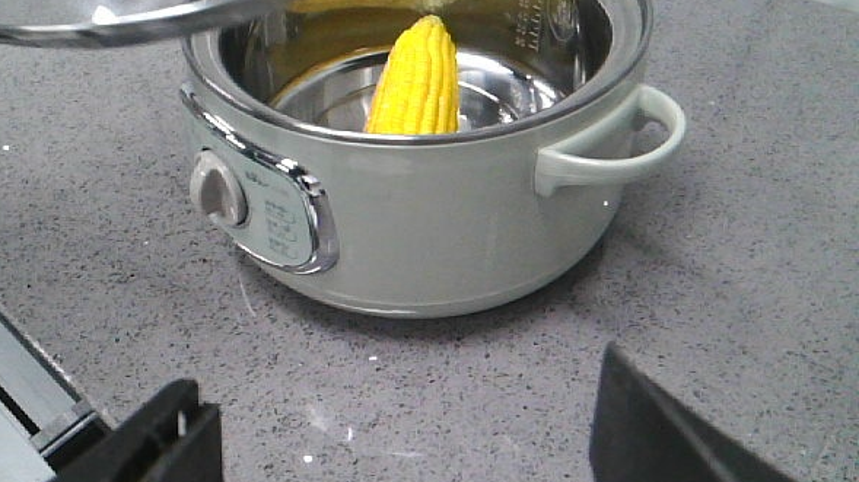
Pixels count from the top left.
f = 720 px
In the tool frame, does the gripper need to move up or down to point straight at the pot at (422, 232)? In the gripper frame, pointing straight at the pot at (422, 232) requires the gripper to move down.
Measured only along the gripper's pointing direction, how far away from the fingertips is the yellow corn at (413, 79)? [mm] The along-axis distance from the fingertips to the yellow corn at (413, 79) works out to 310 millimetres.
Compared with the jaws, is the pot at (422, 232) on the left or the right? For alignment with the pot at (422, 232), the direction of travel is right.
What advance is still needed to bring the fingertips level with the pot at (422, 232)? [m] The along-axis distance from the fingertips to the pot at (422, 232) works out to 0.206 metres.
